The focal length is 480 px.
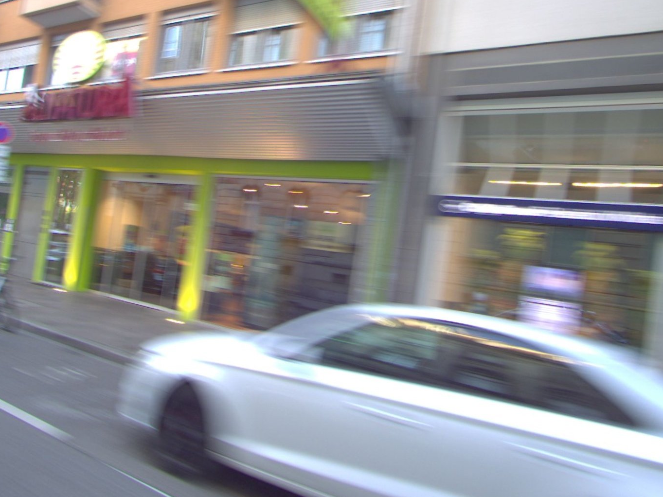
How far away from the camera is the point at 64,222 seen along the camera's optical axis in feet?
40.0

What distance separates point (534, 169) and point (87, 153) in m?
9.55

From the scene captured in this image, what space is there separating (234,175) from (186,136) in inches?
44.6

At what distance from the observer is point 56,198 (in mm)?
11770

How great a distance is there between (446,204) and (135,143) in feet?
20.9

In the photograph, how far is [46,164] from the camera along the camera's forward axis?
12.0 metres

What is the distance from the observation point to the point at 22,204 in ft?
40.7

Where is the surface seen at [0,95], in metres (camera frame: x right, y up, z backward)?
(-9.61, 4.29, -13.14)

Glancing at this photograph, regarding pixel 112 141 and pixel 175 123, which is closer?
pixel 175 123

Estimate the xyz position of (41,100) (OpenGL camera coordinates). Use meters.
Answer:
(-5.91, 2.90, -9.29)

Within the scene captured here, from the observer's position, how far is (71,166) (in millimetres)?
11524

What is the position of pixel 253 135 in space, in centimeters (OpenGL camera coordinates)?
(-134, 186, -812)

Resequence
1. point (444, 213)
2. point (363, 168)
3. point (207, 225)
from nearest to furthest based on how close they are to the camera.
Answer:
1. point (444, 213)
2. point (363, 168)
3. point (207, 225)

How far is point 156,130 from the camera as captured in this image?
892 centimetres

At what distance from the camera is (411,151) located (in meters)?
7.73

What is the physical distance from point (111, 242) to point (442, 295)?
982 cm

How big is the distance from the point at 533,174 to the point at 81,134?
9036 mm

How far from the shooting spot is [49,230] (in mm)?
11703

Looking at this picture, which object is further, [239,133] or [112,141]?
[112,141]

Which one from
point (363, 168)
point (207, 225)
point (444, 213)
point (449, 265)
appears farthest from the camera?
point (207, 225)

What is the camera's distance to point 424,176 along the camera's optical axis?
298 inches

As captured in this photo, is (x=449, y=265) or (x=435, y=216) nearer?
(x=435, y=216)

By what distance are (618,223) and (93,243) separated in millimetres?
10694
